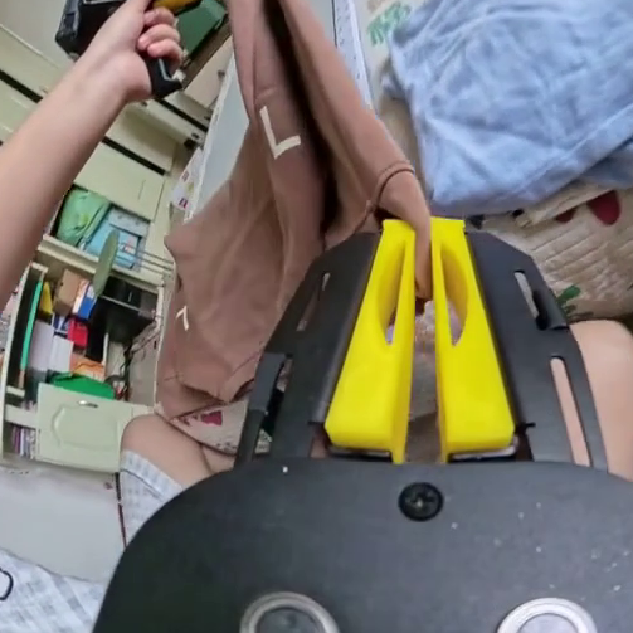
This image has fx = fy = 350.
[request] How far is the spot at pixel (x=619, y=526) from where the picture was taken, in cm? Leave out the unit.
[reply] 3.7
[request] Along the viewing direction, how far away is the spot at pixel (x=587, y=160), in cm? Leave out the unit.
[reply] 16.7
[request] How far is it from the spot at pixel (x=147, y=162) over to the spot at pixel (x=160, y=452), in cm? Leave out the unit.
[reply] 240.8
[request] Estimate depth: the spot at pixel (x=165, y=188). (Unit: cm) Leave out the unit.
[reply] 245.5
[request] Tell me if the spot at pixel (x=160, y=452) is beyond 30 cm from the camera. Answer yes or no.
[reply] Yes.
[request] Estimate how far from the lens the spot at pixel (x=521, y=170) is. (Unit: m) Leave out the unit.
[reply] 0.203
